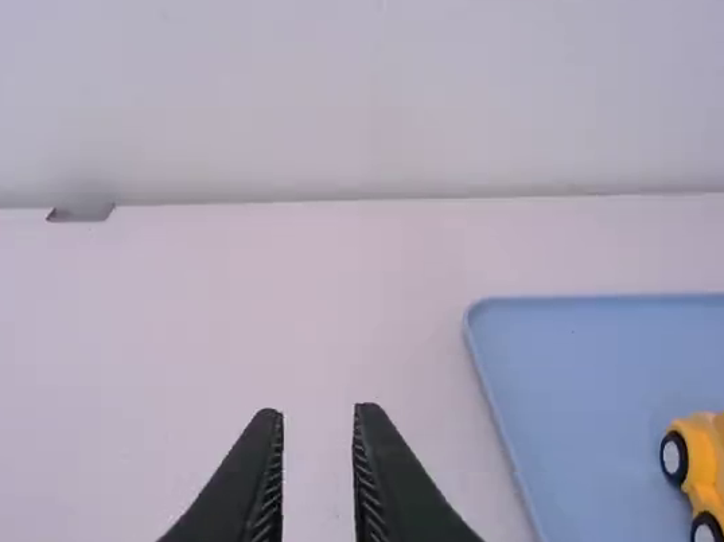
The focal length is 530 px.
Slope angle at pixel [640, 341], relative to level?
Around 1°.

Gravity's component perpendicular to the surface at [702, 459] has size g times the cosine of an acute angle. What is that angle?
Around 62°.

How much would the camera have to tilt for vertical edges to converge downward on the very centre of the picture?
Around 54°.

